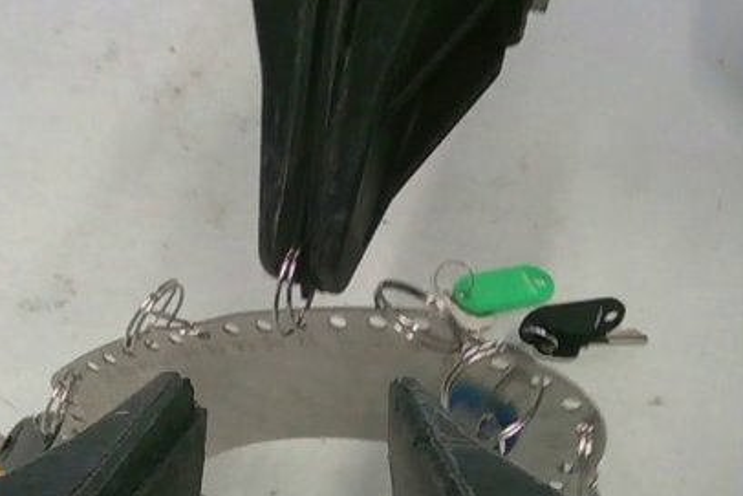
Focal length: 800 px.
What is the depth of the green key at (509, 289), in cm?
38.5
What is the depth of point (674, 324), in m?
0.358
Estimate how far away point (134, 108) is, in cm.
44.3
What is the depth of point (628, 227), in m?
0.395
